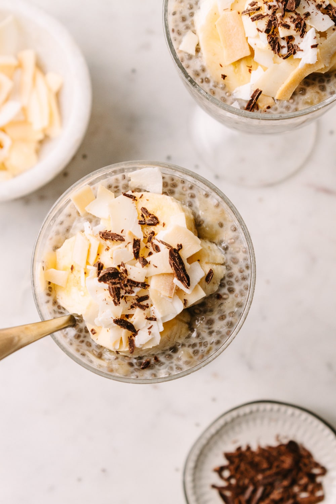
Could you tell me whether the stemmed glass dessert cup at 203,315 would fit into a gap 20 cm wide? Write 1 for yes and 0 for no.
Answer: 1
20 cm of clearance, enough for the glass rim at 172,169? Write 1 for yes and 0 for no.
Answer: 1
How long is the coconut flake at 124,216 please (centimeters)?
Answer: I make the coconut flake at 124,216 about 2 cm.
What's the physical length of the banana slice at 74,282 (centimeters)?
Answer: Around 3 cm, longest side.
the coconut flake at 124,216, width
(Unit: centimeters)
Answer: 1 cm wide.
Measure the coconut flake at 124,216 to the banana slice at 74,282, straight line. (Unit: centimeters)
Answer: ~4 cm
